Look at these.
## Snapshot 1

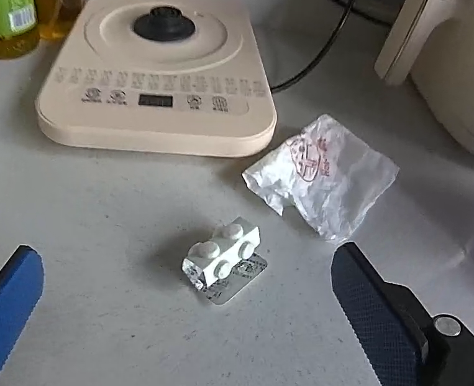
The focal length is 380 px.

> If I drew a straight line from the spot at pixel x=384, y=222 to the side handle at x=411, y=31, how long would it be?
Approx. 0.171 metres.
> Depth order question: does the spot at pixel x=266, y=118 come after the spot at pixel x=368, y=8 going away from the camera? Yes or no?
No.
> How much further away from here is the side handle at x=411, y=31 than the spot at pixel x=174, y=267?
Approx. 0.084 metres.
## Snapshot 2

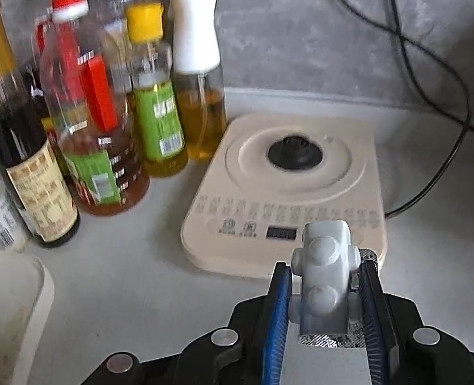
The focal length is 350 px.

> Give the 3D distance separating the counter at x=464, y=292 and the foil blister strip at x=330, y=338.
Approx. 0.199 metres.
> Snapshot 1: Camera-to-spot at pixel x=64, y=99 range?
Approx. 0.234 metres.
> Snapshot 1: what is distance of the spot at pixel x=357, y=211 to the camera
Approx. 0.258 metres.
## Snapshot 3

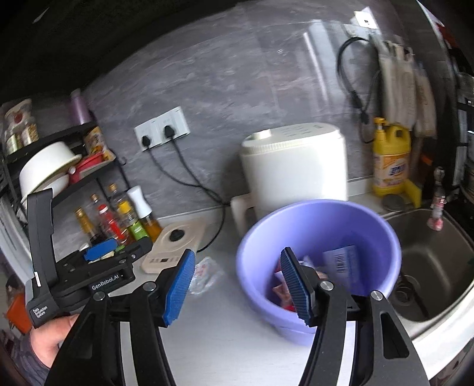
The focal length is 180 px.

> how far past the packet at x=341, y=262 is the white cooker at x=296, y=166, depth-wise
Approx. 0.049 metres.
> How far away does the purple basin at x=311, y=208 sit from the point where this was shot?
Approx. 0.261 metres.
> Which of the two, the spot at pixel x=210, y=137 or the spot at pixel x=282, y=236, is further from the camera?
The spot at pixel x=210, y=137.
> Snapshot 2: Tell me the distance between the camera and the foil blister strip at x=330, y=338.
Approx. 0.113 metres.
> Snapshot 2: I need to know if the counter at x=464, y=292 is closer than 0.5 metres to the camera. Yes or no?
Yes.
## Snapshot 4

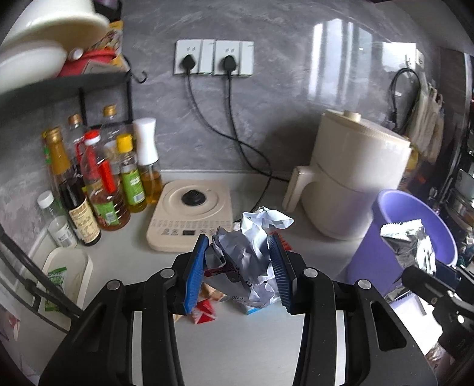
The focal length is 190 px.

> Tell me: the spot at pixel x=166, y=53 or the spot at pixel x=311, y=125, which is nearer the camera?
The spot at pixel x=166, y=53.
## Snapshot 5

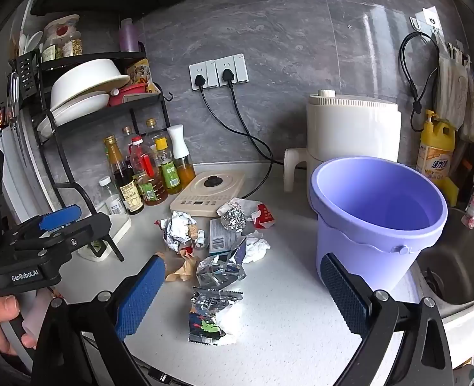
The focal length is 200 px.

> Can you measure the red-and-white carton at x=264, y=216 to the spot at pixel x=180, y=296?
Approx. 0.239 metres.
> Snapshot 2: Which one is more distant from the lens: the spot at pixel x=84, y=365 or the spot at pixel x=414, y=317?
The spot at pixel x=84, y=365.
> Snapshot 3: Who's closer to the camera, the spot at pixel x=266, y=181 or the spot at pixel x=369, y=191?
The spot at pixel x=266, y=181.
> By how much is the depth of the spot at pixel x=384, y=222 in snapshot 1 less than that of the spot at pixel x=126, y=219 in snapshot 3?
0.267 metres.
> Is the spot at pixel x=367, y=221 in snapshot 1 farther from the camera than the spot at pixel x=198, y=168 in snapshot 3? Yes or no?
No.
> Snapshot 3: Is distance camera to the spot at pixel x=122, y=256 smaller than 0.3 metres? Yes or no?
Yes.
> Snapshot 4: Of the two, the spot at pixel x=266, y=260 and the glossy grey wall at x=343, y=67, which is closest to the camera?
The spot at pixel x=266, y=260.
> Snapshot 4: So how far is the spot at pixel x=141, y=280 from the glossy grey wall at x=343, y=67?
Approx. 0.665 metres.
